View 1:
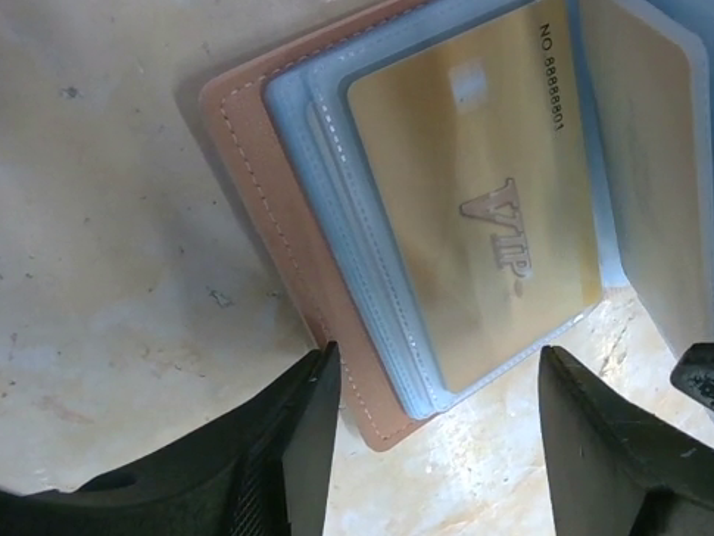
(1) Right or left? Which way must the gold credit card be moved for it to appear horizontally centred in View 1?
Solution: Left.
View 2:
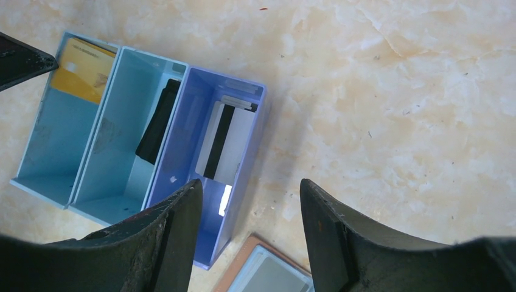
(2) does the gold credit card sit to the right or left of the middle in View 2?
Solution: Left.
